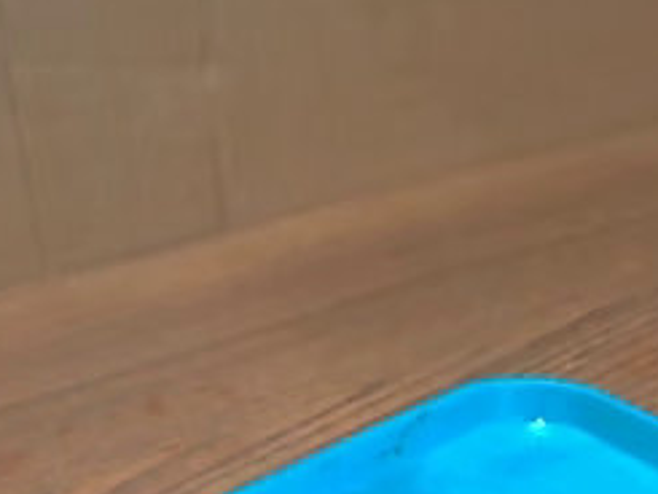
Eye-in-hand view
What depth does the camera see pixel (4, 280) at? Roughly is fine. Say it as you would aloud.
twenty-four inches

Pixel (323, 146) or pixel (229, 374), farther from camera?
pixel (323, 146)

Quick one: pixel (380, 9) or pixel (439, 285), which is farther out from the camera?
pixel (380, 9)

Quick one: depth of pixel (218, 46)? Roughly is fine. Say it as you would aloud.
twenty-six inches

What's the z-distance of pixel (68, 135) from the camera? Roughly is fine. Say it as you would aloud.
twenty-four inches

